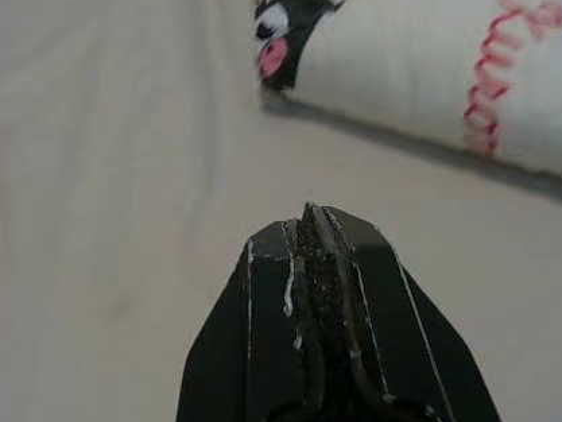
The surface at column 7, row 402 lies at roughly 31.9 cm from the camera.
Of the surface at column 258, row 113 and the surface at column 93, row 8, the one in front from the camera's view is the surface at column 258, row 113.
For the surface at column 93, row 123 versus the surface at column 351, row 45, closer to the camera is the surface at column 351, row 45.
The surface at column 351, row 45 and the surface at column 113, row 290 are 21.4 cm apart.
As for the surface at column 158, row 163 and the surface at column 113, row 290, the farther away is the surface at column 158, row 163.
